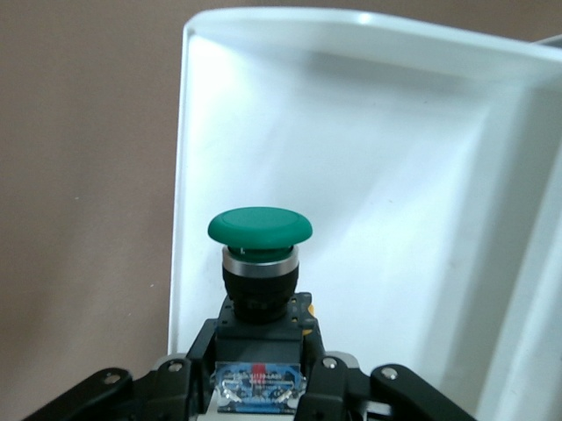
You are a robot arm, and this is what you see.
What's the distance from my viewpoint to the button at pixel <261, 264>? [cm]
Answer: approximately 11.6 centimetres
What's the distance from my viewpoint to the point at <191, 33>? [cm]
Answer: approximately 17.2 centimetres
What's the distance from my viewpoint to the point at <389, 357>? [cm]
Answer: approximately 25.9 centimetres
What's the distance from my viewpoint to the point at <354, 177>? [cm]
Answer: approximately 22.1 centimetres
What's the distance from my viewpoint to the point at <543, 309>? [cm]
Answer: approximately 19.0 centimetres
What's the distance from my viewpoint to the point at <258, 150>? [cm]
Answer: approximately 20.5 centimetres
